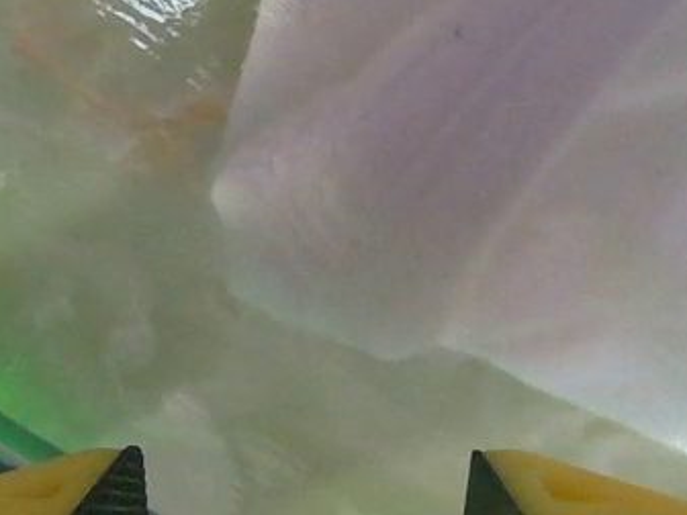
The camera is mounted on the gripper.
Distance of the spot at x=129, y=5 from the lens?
11.4 cm.
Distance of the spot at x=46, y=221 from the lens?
13.6 cm.
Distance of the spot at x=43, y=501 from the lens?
7.6 cm.
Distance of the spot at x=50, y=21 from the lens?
11.7 cm.
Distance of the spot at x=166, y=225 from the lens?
13.3 cm.
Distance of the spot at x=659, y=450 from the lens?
14.3 cm.
